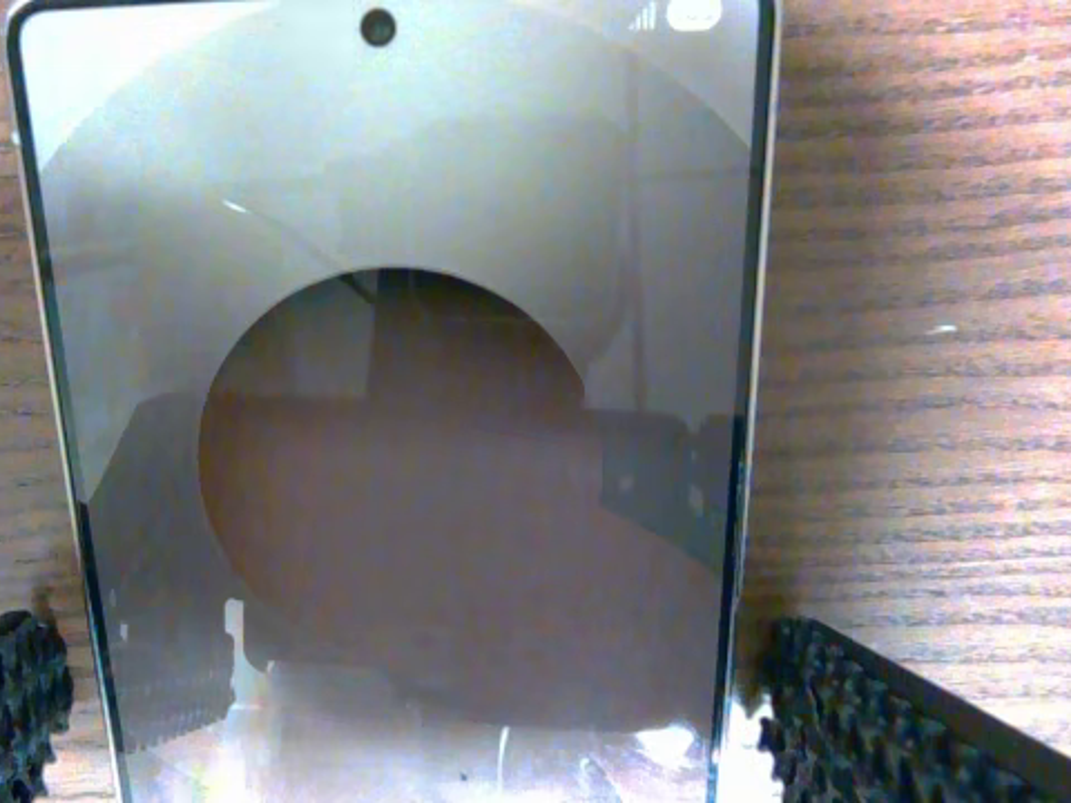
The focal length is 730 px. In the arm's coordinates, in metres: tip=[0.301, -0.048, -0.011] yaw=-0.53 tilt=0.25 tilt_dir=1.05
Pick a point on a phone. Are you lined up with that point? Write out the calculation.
Phone: at (404, 447)
Going straight down, the gripper lands at: (422, 658)
Offset right in the image ≈ -0.002 m
Offset up in the image ≈ 0.030 m
Image right, in the arm's axes = (cos(yaw), sin(yaw)) = (cos(-0.53), sin(-0.53)) = (0.863, -0.506)
Image up, in the arm's axes = (-sin(yaw), cos(yaw)) = (0.506, 0.863)
Move = offset right × image right + offset up × image up = -0.002 × (0.863, -0.506) + 0.030 × (0.506, 0.863) = (0.013, 0.027) m
Target = tip + move = (0.301, -0.048) + (0.013, 0.027) = (0.314, -0.021) m
Distance to move = √(0.013² + 0.027²) = 0.030 m
Lined up (within 0.02 m)? 0.030 ≥ 0.02, so no
